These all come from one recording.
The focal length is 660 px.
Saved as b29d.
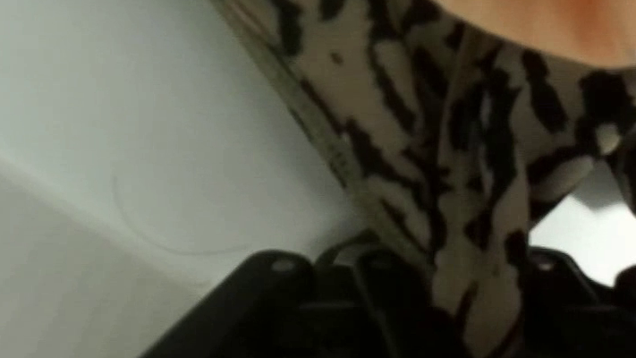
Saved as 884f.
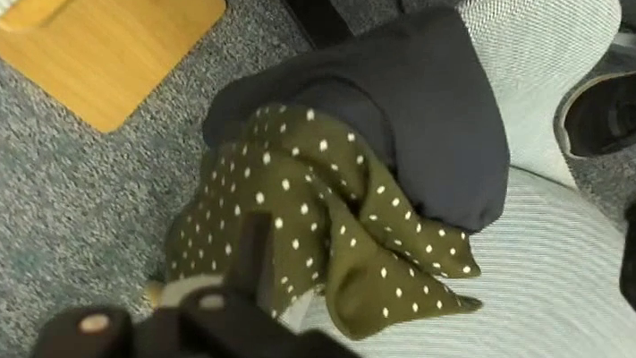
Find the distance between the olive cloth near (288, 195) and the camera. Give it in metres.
0.313

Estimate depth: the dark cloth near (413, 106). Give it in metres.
0.322

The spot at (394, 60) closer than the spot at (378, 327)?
yep

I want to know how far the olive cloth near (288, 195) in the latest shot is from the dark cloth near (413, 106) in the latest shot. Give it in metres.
0.076

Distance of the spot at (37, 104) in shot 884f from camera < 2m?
yep

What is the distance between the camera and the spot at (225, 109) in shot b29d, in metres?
0.163

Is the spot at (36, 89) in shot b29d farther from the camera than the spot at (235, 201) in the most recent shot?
nope

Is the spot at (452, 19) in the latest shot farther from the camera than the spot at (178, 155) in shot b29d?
yep

